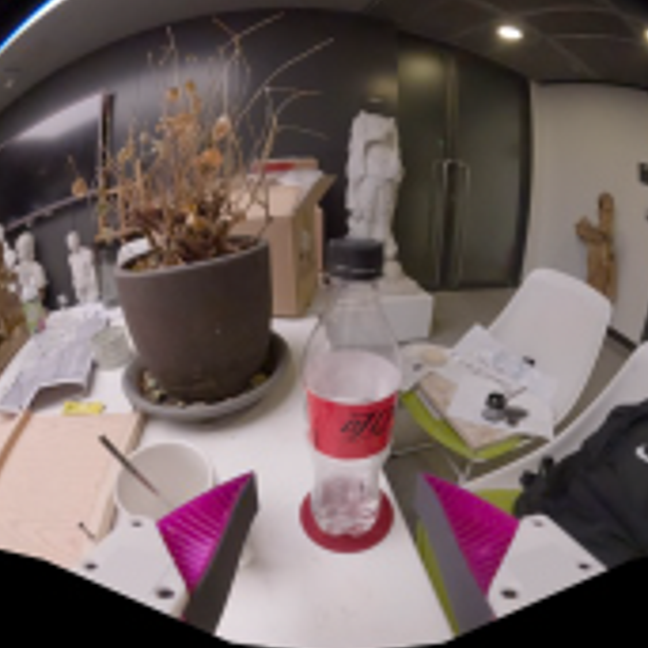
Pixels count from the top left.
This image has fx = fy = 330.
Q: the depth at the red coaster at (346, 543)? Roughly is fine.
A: 24 cm.
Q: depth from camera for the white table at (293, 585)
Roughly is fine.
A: 21 cm.
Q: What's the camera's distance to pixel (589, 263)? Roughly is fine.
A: 218 cm.
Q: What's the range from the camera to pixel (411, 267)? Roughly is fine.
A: 303 cm.
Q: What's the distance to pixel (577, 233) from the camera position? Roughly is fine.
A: 231 cm.
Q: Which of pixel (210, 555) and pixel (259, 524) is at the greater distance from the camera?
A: Pixel (259, 524).
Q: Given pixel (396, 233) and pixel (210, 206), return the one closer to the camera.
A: Pixel (210, 206).
